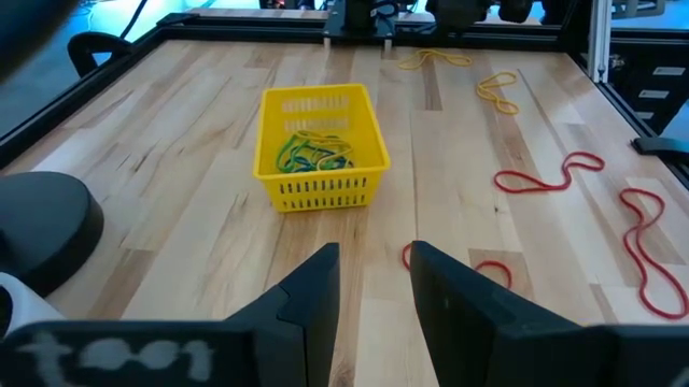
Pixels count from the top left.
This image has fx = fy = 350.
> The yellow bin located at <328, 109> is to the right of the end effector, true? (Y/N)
N
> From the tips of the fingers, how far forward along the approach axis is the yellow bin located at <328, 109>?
31.7 centimetres
